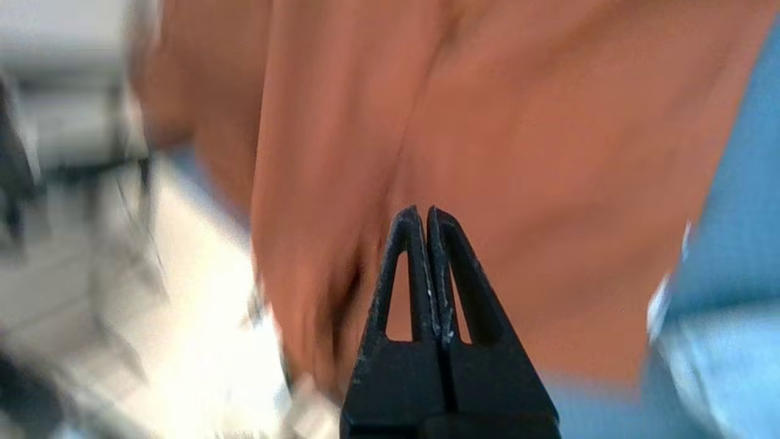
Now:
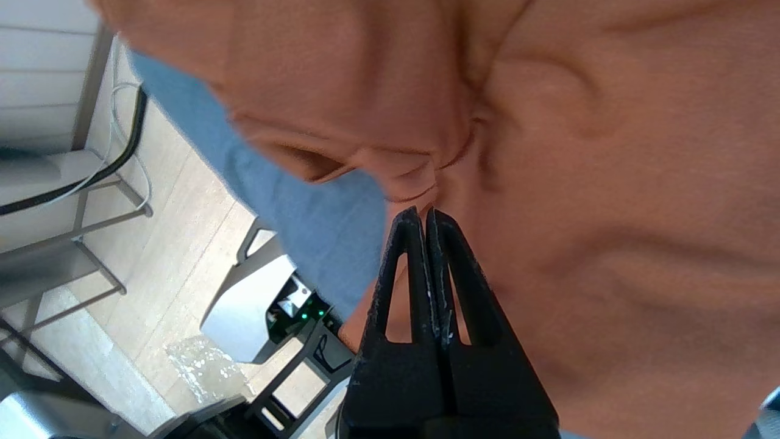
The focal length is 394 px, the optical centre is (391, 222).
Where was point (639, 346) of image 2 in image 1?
[556, 300]
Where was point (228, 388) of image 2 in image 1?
out of view
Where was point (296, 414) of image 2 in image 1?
out of view
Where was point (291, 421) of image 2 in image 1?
out of view
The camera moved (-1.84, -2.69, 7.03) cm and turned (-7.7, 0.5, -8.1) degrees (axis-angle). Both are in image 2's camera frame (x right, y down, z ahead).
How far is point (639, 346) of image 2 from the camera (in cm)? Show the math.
Same point in image 1: (556, 300)
Lens distortion: small
With the camera's turn undone = (556, 300) rotated by (7.7, -0.5, 8.1) degrees = (540, 268)
Shift in x = 540 - 639 = -99 px
Pixels from centre = 540 - 391 = 149 px
Depth = (focal length * move right - pixels from centre * move ahead) / shift = (394 * (-1.84) - 149 * 7.03) / (-99) = (-724.96 - 1047.47) / (-99) = -1772.43 / (-99) = 17.9 cm
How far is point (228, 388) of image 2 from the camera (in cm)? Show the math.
Same point in image 1: out of view, so can't triangulate
Depth by eye: about 140.2 cm
